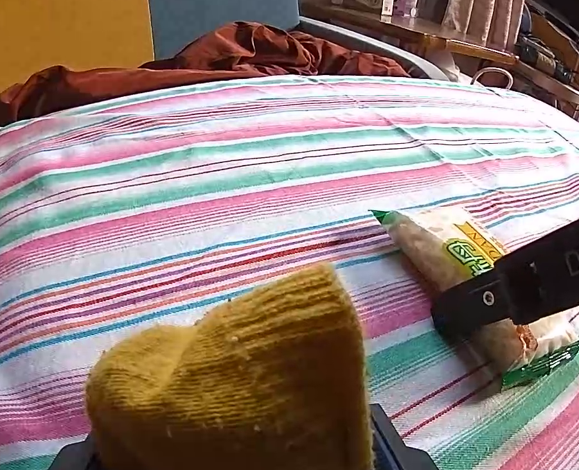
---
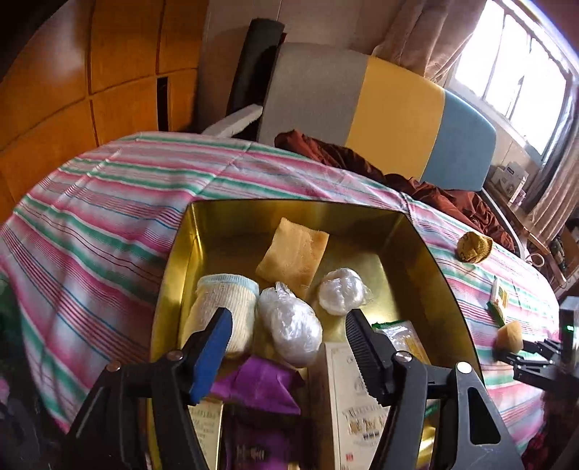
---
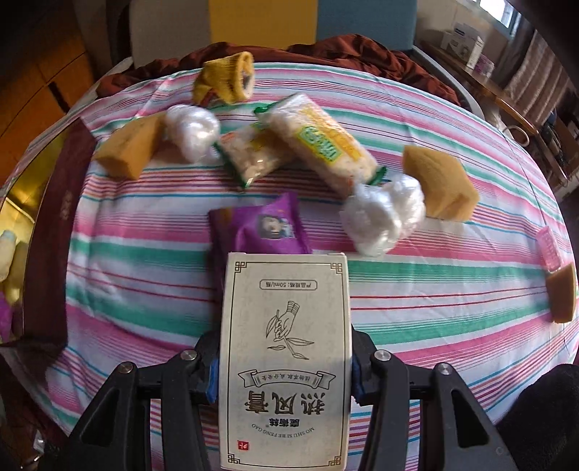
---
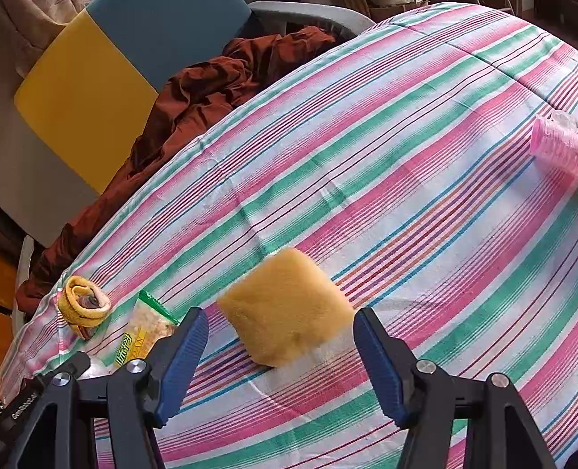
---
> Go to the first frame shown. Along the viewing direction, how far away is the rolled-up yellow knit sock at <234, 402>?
Roughly 2.7 in from the viewpoint.
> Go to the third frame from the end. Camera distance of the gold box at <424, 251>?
About 9.1 in.
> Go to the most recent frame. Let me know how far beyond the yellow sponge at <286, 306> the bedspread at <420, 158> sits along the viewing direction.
About 1.7 in further away.
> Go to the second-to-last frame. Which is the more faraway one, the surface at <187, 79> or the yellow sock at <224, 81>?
The surface at <187, 79> is farther.
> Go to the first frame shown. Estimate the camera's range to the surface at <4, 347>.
The camera is 4.7 in from the surface at <4, 347>.
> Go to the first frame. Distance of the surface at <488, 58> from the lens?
Close to 38.5 in.
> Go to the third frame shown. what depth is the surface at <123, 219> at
6.0 in, roughly.
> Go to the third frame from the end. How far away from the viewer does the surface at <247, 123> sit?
It's 27.3 in away.
